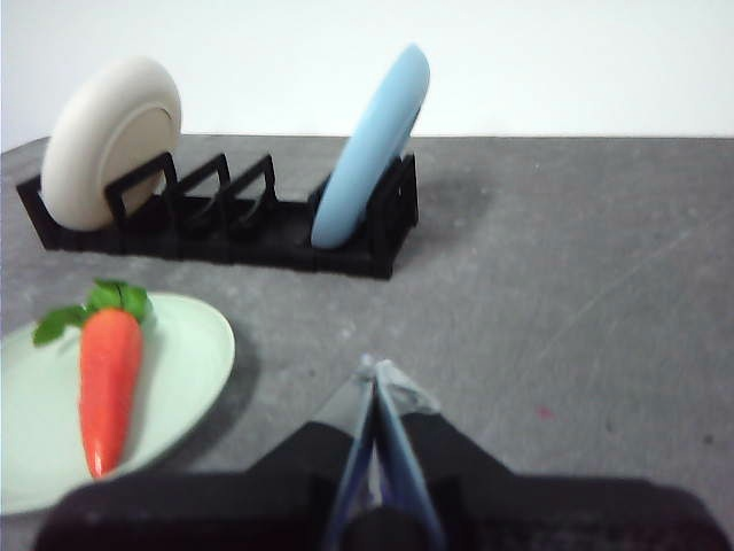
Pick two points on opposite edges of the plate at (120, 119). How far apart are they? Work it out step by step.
Actual size ≈ 17.3 cm
Edge pixels: (48, 209), (165, 73)
Apparent size = √((165 − 48)² + (209 − 73)²) = 179 px
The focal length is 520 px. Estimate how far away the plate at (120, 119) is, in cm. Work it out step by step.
Distance from the camera = focal length × actual size ÷ apparent size = 520 × 17.3 ÷ 179 = 50.3 cm
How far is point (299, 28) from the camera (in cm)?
75.5
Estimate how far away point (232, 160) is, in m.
0.768
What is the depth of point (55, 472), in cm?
31.4
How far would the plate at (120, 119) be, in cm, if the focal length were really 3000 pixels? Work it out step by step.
Distance from the camera = focal length × actual size ÷ apparent size = 3000 × 17.3 ÷ 179 = 289.9 cm
